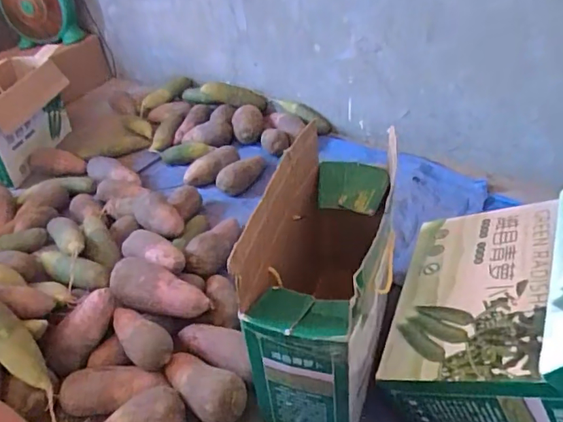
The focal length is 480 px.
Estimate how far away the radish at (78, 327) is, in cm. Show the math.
Edges: (113, 299), (48, 366)
Physical size ≈ 16.0 cm
Size in pixels = √((113 − 48)² + (366 − 299)²) = 93 px
Distance from the camera = focal length × physical size ÷ size in pixels = 480 × 16.0 ÷ 93 = 82.6 cm
